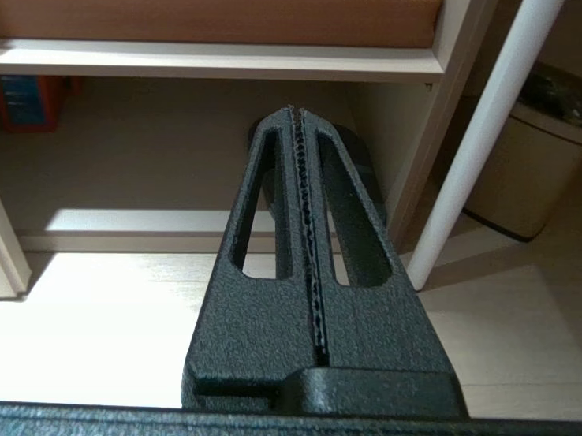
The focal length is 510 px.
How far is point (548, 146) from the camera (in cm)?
85.9
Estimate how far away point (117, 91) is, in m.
1.171
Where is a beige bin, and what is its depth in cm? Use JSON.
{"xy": [567, 107], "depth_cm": 83.7}
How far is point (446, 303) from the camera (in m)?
0.900
